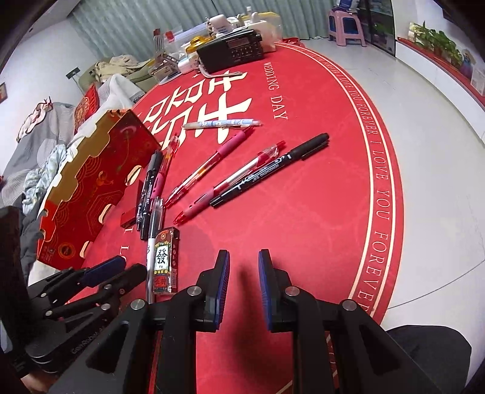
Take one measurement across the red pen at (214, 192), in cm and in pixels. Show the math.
True size ~ 14.3 cm
Edge pixels: (173, 223), (284, 142)
Apparent size = sqrt((284 - 173)**2 + (223 - 142)**2) = 137 px
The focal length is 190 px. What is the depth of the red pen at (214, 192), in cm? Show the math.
Depth = focal length * true size / apparent size = 190 * 14.3 / 137 = 19.8 cm
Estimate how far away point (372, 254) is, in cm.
11.6
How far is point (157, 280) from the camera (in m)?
0.154
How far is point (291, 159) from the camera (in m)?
0.173
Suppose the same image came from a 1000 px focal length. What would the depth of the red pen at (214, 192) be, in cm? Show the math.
Depth = focal length * true size / apparent size = 1000 * 14.3 / 137 = 104.4 cm
